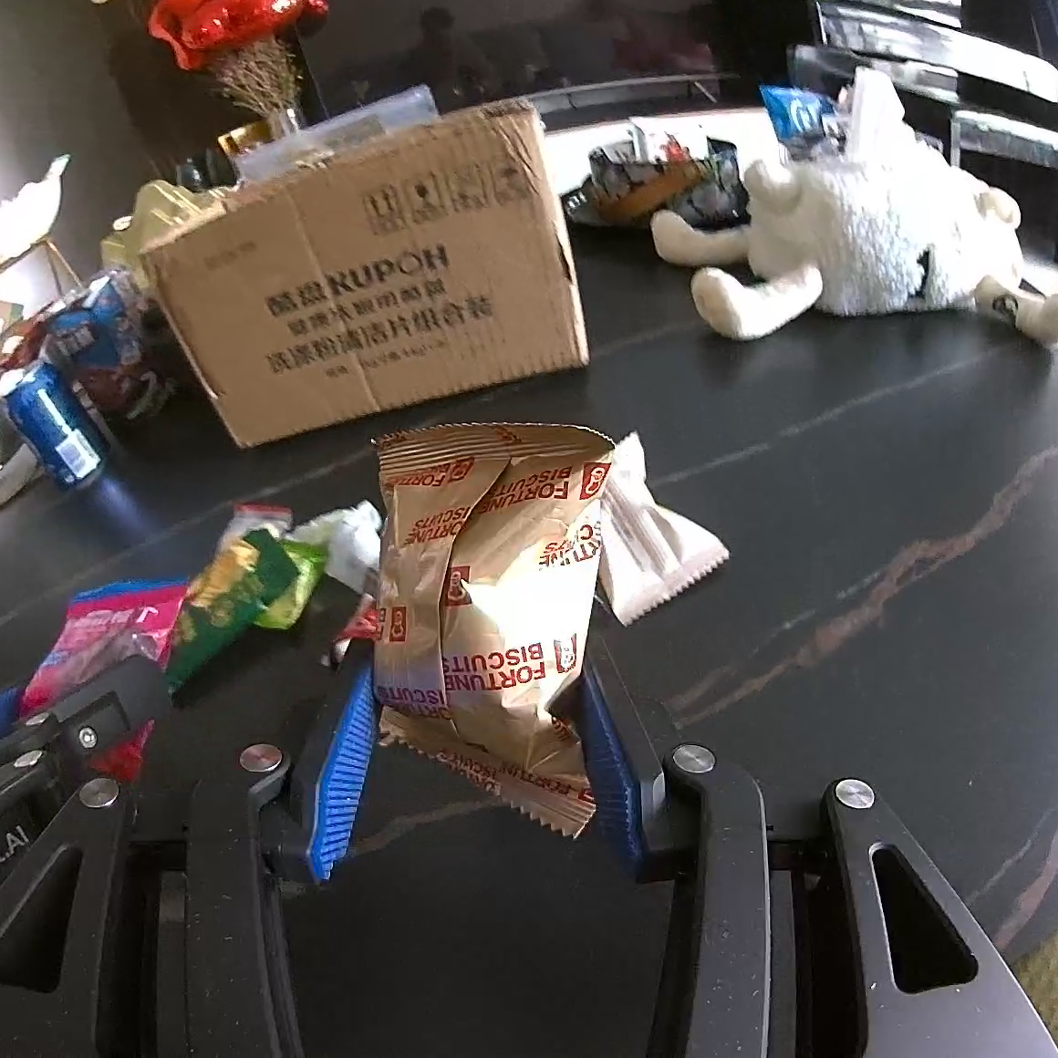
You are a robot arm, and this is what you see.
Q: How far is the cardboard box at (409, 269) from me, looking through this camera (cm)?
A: 27.2
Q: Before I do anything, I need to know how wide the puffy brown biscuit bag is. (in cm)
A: 3.9
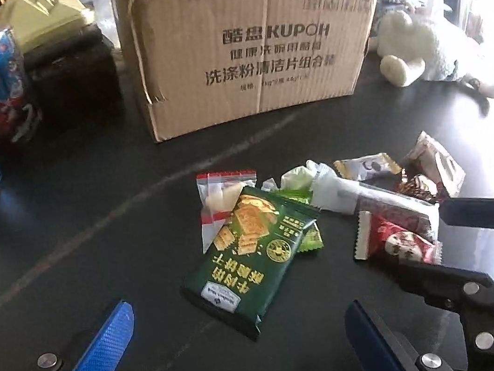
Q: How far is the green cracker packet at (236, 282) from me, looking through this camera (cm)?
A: 15.6
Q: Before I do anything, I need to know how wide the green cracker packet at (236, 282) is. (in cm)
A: 4.5
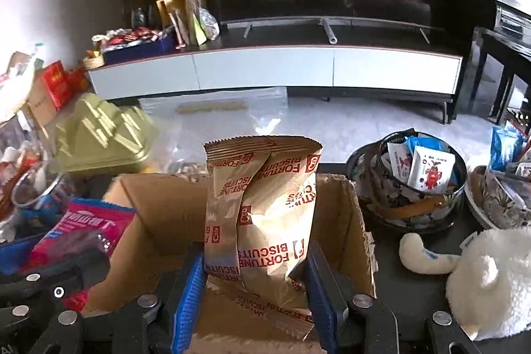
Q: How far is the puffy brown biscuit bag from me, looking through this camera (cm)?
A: 10.0
